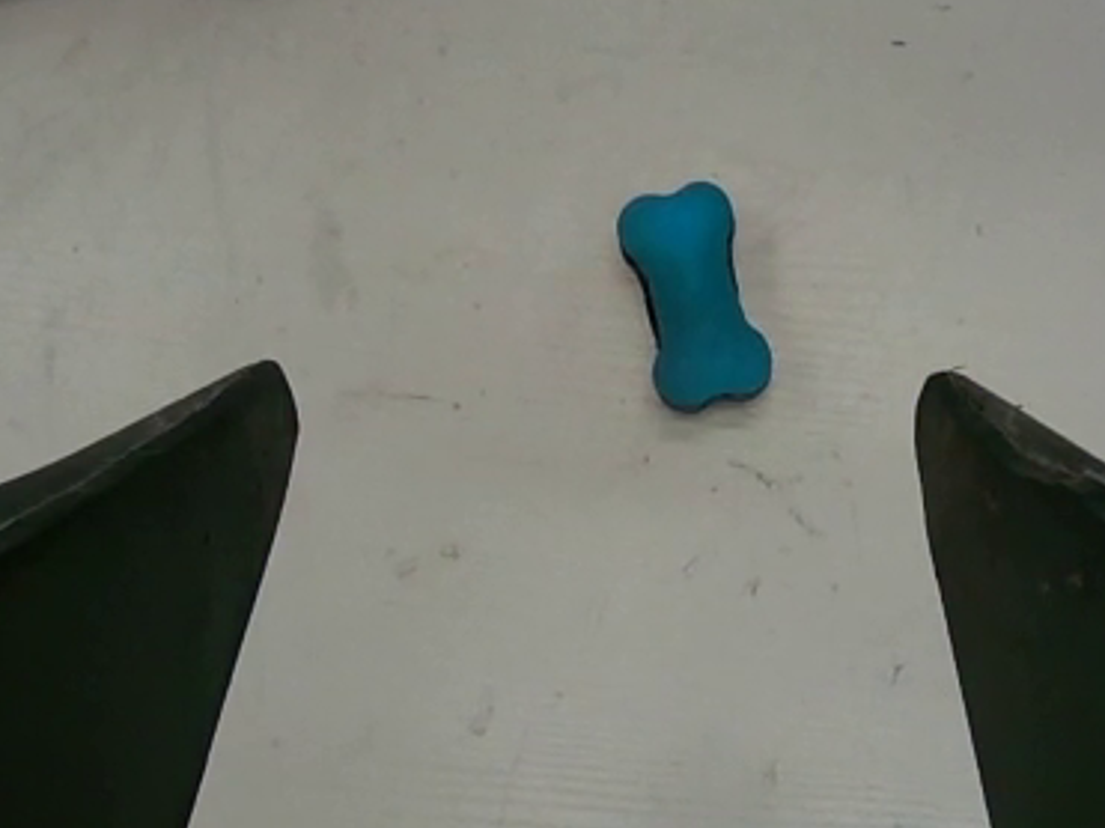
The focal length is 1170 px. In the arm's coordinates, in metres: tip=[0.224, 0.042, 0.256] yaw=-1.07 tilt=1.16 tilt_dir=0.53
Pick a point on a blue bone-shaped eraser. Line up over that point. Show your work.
Blue bone-shaped eraser: at (680, 236)
Spot straight below the gripper: (685, 514)
Gap right in the picture ~ 0.000 m
Gap up in the picture ~ 0.087 m
Picture right, in the arm's axes = (cos(yaw), sin(yaw)) = (cos(-1.07), sin(-1.07)) = (0.480, -0.877)
Picture up, in the arm's axes = (-sin(yaw), cos(yaw)) = (0.877, 0.480)
Move = gap right * picture right + gap up * picture up = 0.000 * (0.480, -0.877) + 0.087 * (0.877, 0.480) = (0.076, 0.042) m
New position = tip + move = (0.224, 0.042) + (0.076, 0.042) = (0.300, 0.084) m
Distance to move = sqrt(0.076**2 + 0.042**2) = 0.087 m
Lined up to begin with (within 0.02 m)? 0.087 >= 0.02, so no
